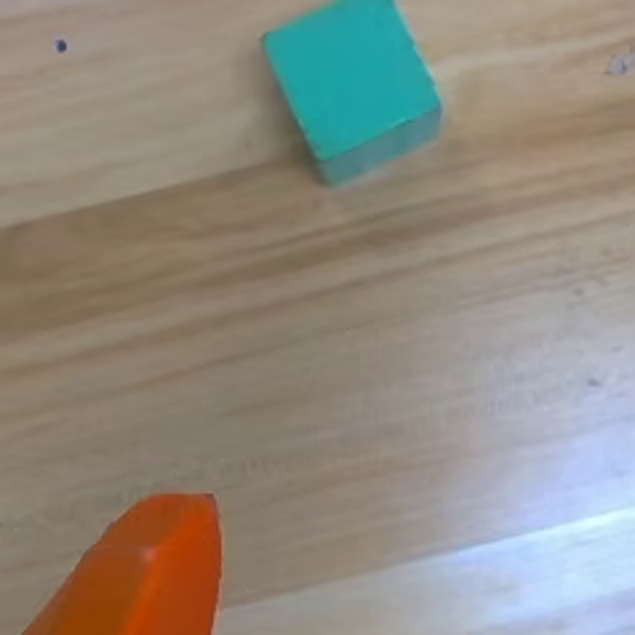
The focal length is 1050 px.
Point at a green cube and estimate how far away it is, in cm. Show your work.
Location: (356, 78)
Edges: (321, 10), (391, 157)
Apparent size = sqrt((391 - 321)**2 + (157 - 10)**2) = 163 px
Physical size ~ 4.6 cm
Distance = focal length * physical size / apparent size = 1050 * 4.6 / 163 = 29.6 cm
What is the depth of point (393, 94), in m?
0.30
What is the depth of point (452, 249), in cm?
34.7
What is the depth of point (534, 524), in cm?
35.5
